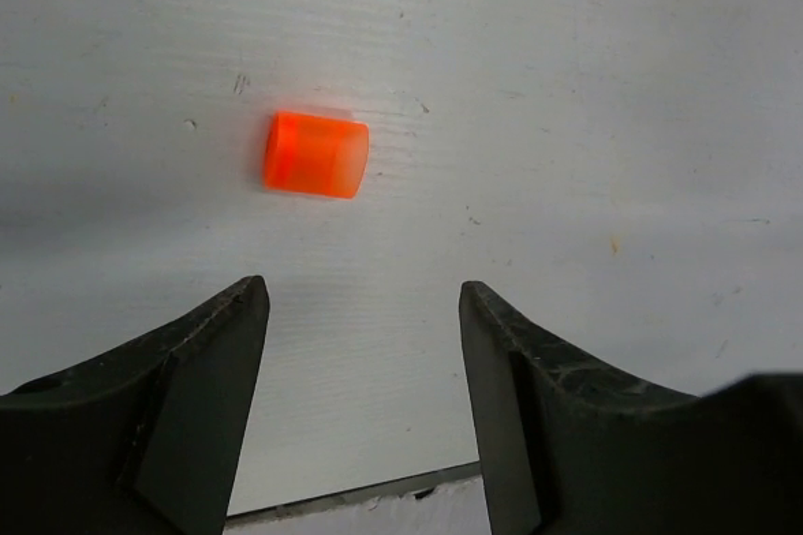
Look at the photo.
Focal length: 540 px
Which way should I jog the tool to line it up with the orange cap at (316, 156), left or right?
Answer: Should be left.
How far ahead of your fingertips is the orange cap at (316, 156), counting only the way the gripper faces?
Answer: Roughly 1.8 inches ahead of the tips.
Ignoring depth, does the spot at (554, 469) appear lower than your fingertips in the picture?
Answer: Yes.
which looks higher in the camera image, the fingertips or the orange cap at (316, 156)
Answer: The orange cap at (316, 156) is higher in the camera image.
